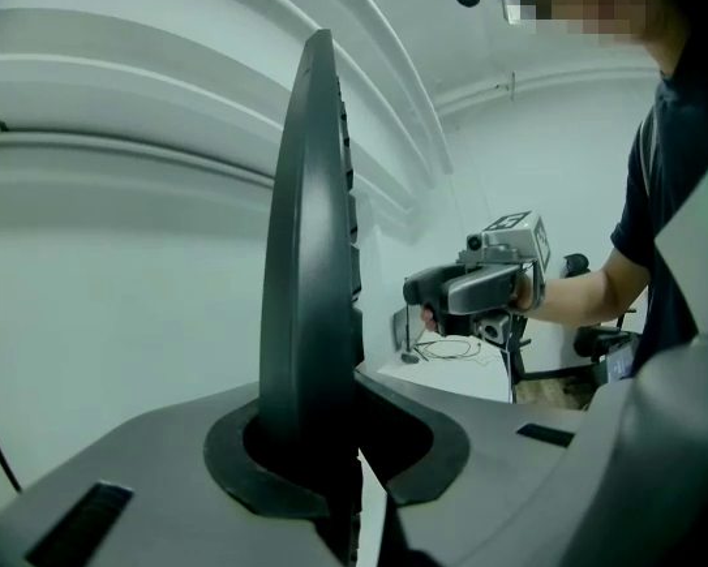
(1) Say the depth of the spot at pixel [432, 290].
Options: 20.7 cm | 10.7 cm
Solution: 20.7 cm
(2) Distance from the keyboard at pixel [304, 271] to the spot at pixel [221, 207]?
Options: 77.4 cm | 404.0 cm | 232.9 cm | 134.3 cm
Solution: 77.4 cm
(3) From the camera, how far is the keyboard at pixel [304, 271]?
Options: 7.0 cm | 2.9 cm | 10.8 cm | 4.5 cm
Solution: 7.0 cm
